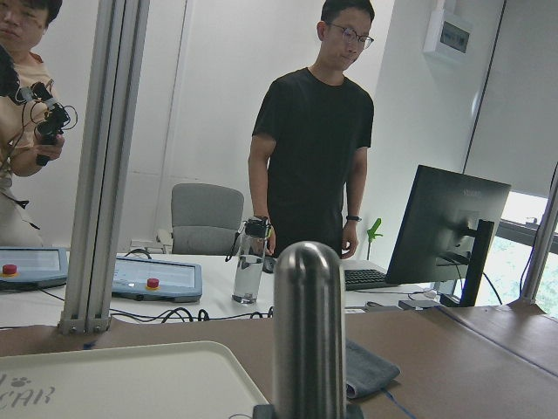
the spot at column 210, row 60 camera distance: 2505 millimeters
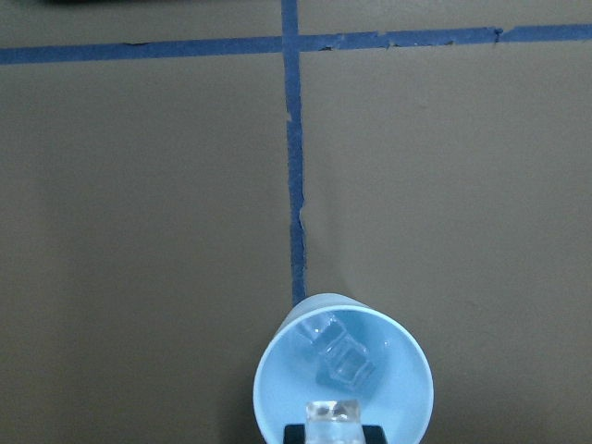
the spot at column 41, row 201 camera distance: 264 millimeters
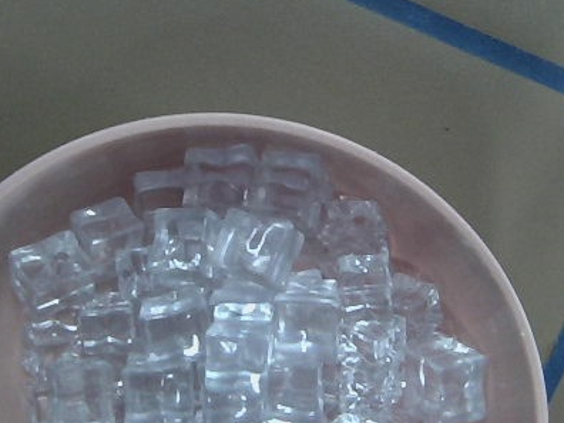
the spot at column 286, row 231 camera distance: 229 millimeters
